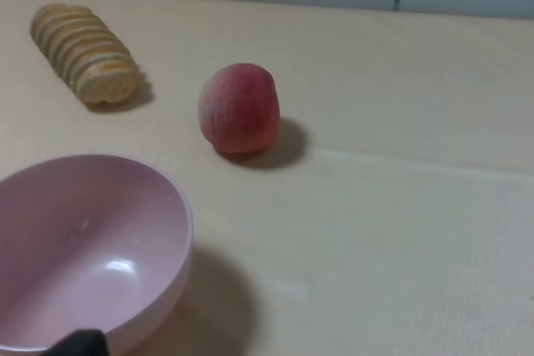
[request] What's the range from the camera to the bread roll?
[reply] 21.7 in
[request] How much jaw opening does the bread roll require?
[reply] 2.5 in
